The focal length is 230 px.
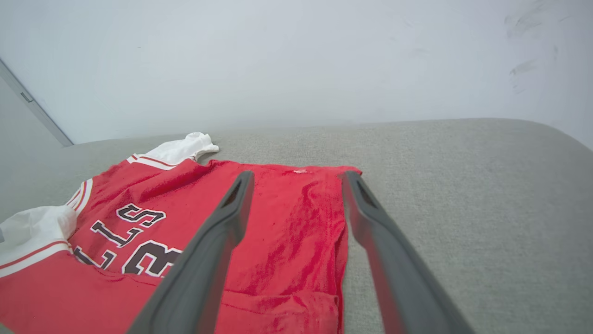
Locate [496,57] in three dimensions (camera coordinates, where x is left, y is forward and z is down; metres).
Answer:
(-0.402, 0.433, -0.213)

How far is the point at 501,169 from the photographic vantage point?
25.7 centimetres

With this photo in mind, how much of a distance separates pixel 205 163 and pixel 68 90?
71.7 cm

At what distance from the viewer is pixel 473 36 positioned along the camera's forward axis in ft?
1.38

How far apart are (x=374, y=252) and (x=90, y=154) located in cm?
62.8

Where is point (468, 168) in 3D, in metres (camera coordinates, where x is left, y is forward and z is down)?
(-0.207, 0.265, 0.005)

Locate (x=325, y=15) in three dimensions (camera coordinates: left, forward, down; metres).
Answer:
(-0.061, 0.449, -0.298)

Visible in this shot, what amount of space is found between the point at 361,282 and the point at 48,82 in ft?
3.46

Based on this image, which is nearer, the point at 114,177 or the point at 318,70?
the point at 114,177

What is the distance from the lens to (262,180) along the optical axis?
29.7 centimetres

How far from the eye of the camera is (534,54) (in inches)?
16.39

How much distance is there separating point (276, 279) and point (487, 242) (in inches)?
7.39

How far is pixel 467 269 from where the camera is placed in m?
0.18

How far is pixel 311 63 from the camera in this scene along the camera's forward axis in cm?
51.0

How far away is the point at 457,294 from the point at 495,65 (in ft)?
1.63

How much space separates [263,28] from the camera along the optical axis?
0.48 metres

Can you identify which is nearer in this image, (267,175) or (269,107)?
(267,175)

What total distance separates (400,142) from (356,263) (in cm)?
20.4

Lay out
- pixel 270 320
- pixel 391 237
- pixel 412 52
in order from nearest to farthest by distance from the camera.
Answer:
1. pixel 391 237
2. pixel 270 320
3. pixel 412 52

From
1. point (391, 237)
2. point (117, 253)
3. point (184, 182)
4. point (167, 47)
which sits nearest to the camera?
point (391, 237)

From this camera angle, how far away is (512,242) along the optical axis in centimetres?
18.9

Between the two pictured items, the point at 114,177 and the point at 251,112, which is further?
the point at 251,112

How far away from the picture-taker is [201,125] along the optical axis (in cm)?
67.4
